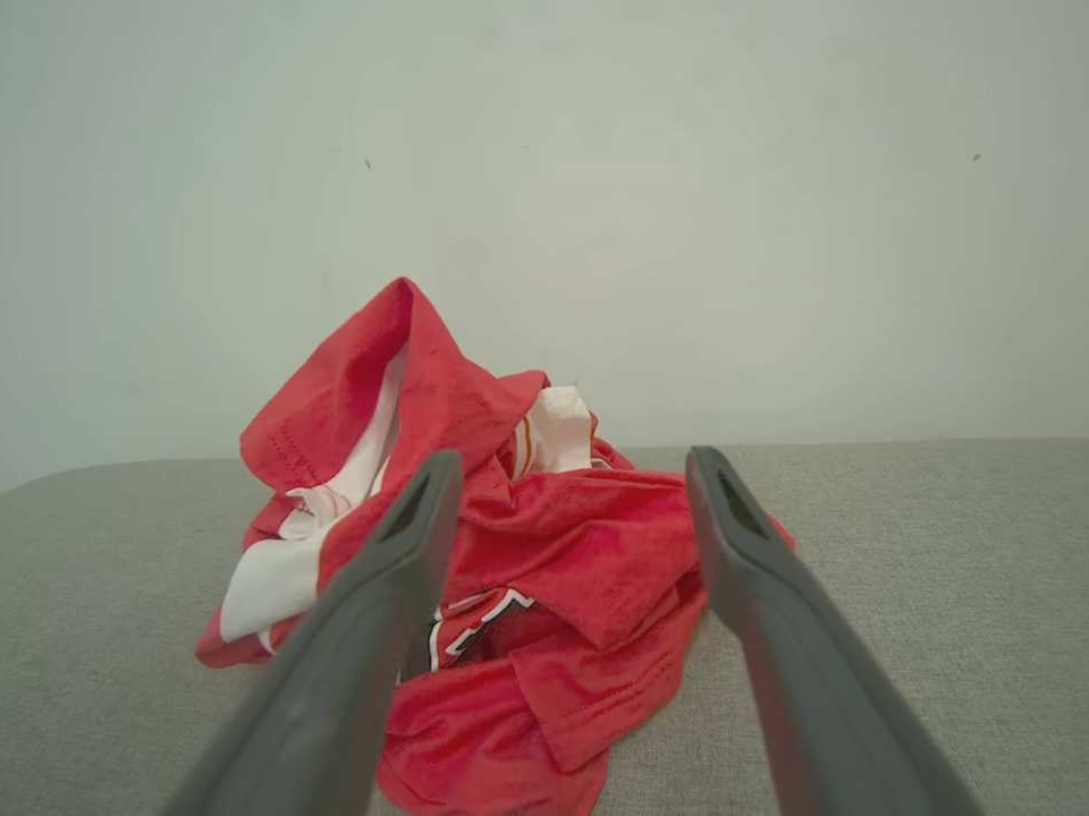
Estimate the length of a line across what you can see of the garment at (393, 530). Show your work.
Physical span ≈ 19.6 cm
Opposite edges: (249, 427), (648, 714)
Span in pixels = √((648 - 249)² + (714 - 427)²) = 491 px
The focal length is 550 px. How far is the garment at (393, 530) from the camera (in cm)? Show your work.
Depth = focal length · physical span / span in pixels = 550 · 19.6 / 491 = 22.0 cm
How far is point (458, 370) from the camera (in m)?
0.20
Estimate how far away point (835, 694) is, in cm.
6.4
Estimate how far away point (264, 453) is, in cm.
21.0
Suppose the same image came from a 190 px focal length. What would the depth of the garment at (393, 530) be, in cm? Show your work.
Depth = focal length · physical span / span in pixels = 190 · 19.6 / 491 = 7.6 cm
